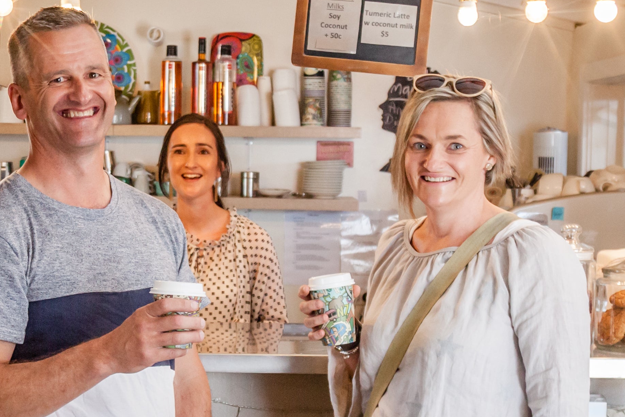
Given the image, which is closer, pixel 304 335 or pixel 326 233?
pixel 304 335

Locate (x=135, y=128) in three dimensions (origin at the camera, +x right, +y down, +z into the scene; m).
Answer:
(-0.90, -0.41, 4.94)

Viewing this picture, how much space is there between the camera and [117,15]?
5240mm

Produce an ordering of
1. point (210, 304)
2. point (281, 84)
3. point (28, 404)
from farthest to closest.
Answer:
point (281, 84) → point (210, 304) → point (28, 404)

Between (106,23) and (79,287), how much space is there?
390 cm

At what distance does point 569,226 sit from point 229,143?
328 centimetres

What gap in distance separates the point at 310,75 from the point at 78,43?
359 cm

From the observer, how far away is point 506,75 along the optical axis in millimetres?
5768

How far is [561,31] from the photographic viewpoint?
5.96 meters

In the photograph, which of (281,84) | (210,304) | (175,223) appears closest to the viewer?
(175,223)

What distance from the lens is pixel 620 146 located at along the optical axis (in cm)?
562

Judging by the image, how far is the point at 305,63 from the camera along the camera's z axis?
2.53 m

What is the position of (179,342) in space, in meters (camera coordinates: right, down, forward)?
(-0.18, 0.18, 1.31)

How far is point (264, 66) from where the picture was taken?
5.28 meters

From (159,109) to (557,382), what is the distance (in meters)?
3.78

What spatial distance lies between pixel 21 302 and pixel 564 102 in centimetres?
498

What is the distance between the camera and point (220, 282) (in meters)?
3.24

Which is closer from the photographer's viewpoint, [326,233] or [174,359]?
[174,359]

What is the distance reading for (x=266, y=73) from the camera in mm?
5261

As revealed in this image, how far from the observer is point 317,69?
15.7 ft

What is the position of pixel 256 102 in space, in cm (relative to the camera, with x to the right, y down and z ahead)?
(-29, -55, 510)

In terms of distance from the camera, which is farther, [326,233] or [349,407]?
[326,233]

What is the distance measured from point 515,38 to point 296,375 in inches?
157
